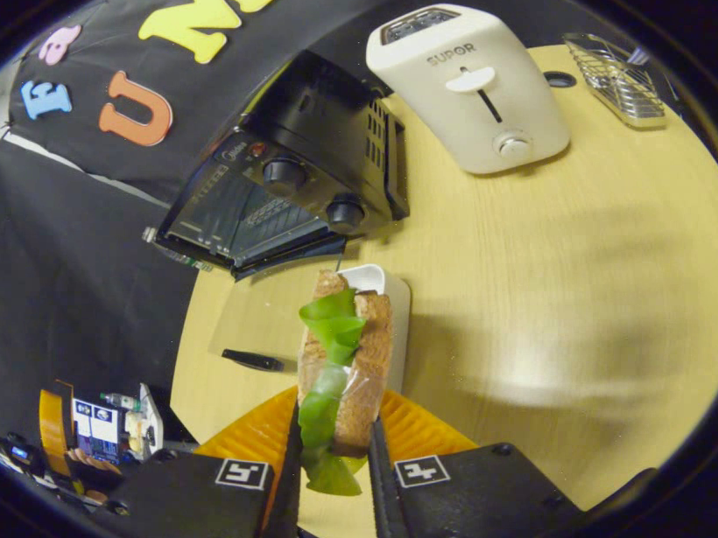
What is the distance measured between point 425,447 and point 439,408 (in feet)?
0.426

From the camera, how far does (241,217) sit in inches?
17.68

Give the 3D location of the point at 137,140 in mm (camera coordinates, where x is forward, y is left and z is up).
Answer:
(614, 710, 506)

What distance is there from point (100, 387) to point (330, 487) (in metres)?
1.341

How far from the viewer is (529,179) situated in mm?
222

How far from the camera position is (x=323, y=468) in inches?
3.43

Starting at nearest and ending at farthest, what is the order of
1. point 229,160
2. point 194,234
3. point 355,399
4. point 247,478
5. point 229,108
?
point 247,478, point 355,399, point 229,160, point 194,234, point 229,108

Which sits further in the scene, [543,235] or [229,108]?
[229,108]

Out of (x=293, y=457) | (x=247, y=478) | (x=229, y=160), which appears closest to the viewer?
(x=247, y=478)

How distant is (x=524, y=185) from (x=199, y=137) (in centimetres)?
83.7

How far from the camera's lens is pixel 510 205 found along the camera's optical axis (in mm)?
231

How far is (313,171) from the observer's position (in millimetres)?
194

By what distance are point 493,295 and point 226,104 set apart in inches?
29.07

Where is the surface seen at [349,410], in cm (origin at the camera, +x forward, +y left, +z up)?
(9.6, 0.2, -6.2)

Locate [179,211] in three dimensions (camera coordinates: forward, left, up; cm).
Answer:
(29.8, 22.6, 8.7)

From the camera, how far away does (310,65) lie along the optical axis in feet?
0.717

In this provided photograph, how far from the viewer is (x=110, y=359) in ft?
2.572

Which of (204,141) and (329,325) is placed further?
(204,141)

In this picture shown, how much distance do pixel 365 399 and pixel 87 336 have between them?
1.343 meters

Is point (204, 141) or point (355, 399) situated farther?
point (204, 141)

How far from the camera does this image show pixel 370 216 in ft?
0.816

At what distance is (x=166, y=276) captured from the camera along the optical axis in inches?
41.66

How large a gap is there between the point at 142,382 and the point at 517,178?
142.5 cm
